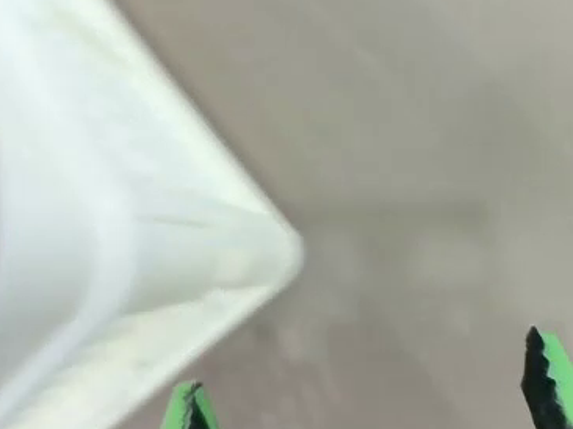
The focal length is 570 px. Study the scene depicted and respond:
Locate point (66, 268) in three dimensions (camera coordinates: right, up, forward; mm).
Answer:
(-30, -7, 74)

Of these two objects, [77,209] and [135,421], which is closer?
[77,209]

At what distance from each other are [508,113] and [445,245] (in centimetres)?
6.5

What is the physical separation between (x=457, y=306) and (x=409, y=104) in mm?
91

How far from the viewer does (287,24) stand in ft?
0.85

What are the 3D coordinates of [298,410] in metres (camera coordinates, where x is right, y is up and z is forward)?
(0.004, -0.087, 0.242)

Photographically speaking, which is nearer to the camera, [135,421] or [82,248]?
[82,248]

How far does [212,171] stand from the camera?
23.0 centimetres

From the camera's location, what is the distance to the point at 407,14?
247 mm

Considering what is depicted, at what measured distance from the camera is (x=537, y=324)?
225 mm

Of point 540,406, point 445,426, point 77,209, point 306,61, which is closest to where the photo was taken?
point 77,209

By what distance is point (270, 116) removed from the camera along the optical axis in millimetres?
256

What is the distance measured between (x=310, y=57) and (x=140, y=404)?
18.2 centimetres

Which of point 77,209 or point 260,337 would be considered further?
point 260,337

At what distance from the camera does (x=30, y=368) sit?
0.08 m

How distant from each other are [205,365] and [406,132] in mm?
138

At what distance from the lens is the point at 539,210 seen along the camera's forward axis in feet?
0.75

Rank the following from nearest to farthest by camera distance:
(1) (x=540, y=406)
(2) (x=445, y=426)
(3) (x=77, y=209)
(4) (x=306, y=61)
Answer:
(3) (x=77, y=209) → (1) (x=540, y=406) → (2) (x=445, y=426) → (4) (x=306, y=61)

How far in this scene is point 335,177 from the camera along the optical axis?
0.25m

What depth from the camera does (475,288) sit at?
23.2cm

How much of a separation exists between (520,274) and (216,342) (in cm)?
13.7

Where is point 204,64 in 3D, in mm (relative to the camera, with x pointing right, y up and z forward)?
(-40, 72, 265)

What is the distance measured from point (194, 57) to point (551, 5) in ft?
0.57
